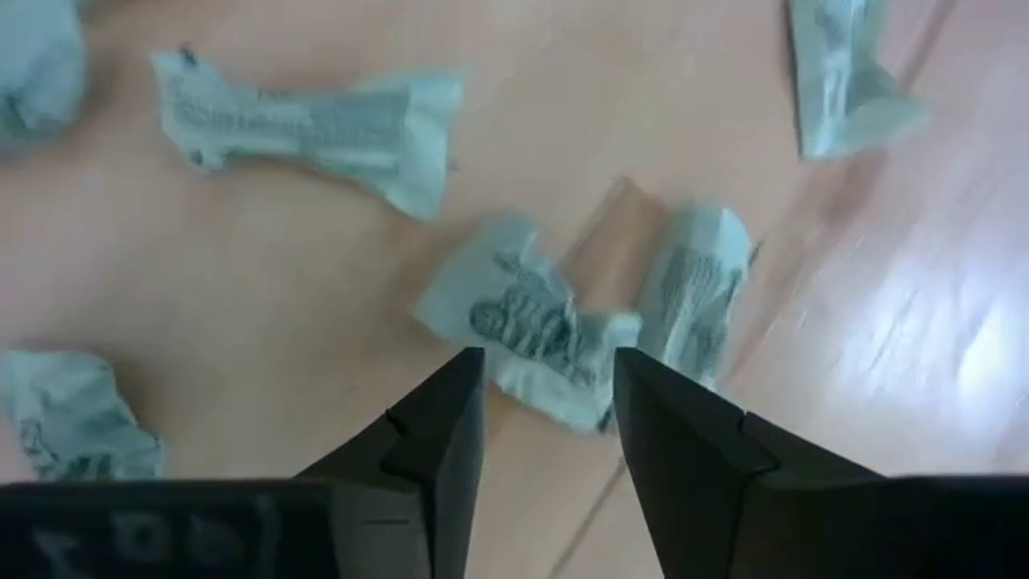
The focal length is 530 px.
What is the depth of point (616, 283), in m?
0.130
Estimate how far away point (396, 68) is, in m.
0.113
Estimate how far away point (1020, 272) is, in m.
0.176
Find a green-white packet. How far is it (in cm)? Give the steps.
Pixel: (698, 272)
Opposite edges: (648, 278), (731, 302)
Apparent size = sqrt((731 - 648)^2 + (302 - 278)^2) = 86 px
Physical size ≈ 2.2 cm
Depth = focal length * physical size / apparent size = 530 * 2.2 / 86 = 13.6 cm
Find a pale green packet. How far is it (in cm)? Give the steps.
Pixel: (499, 299)
Opposite edges: (494, 379), (568, 290)
Apparent size = sqrt((568 - 494)^2 + (379 - 290)^2) = 116 px
Physical size ≈ 2.5 cm
Depth = focal length * physical size / apparent size = 530 * 2.5 / 116 = 11.4 cm
